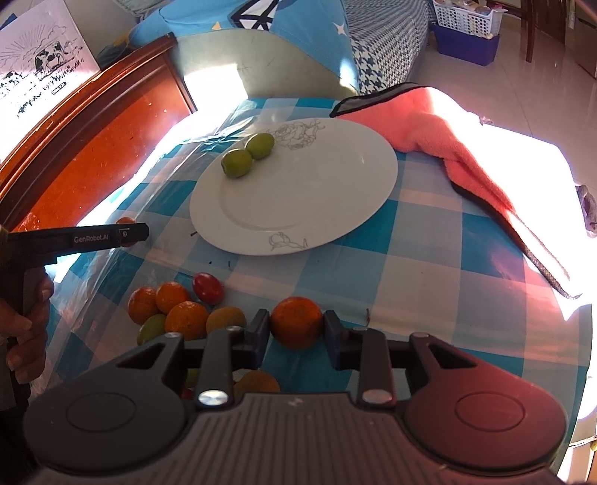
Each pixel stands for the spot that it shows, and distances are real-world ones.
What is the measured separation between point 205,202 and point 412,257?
0.648 ft

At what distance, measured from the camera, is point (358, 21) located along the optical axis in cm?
53.3

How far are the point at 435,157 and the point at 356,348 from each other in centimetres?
23.0

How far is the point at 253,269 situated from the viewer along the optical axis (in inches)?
8.54

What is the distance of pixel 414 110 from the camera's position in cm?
26.8

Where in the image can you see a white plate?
(336, 194)

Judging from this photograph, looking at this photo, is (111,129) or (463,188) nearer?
(463,188)

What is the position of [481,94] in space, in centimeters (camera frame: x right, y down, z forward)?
(84.1, -70.2, 89.1)

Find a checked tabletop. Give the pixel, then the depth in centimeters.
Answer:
(410, 239), 19.9 centimeters

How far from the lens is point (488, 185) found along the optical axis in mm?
179

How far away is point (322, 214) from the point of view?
0.222 metres

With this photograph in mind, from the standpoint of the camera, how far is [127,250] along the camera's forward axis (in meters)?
0.278

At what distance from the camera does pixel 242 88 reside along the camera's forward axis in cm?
41.5

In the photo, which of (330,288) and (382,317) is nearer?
(382,317)

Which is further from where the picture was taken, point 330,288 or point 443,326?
point 330,288

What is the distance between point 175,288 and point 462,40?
180.8 cm

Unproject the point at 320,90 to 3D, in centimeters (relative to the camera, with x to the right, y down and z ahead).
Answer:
(3.9, -23.9, 36.5)

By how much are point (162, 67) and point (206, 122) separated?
0.146 metres

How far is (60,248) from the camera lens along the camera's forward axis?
0.432 ft
